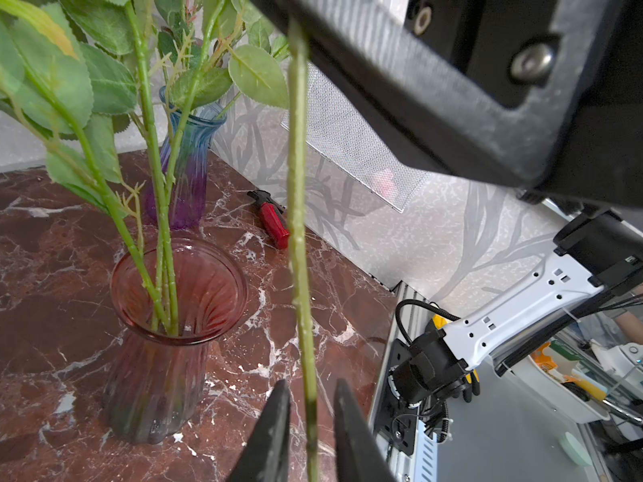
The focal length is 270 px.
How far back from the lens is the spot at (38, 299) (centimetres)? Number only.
33.5
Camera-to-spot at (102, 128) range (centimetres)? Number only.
15.8
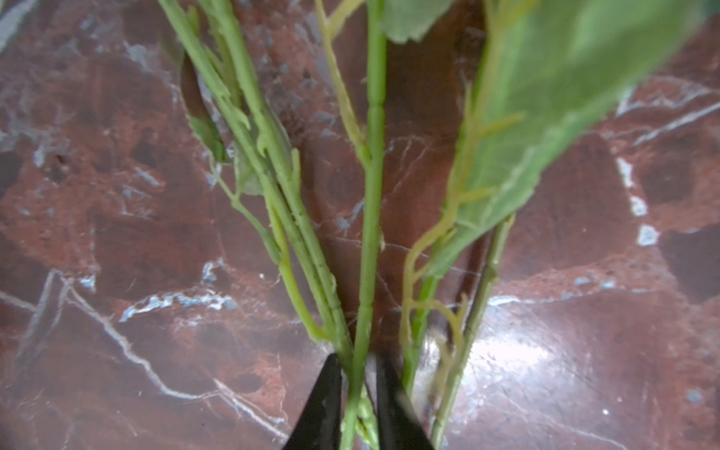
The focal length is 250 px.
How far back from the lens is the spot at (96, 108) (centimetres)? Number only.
8.9
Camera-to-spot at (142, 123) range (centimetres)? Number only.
8.8
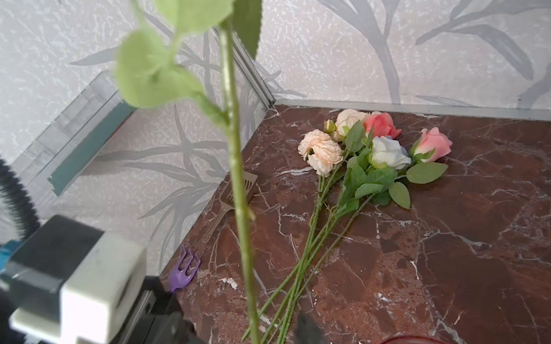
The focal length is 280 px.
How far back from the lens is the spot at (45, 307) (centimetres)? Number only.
9.6
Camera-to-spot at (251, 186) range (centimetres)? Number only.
70.0
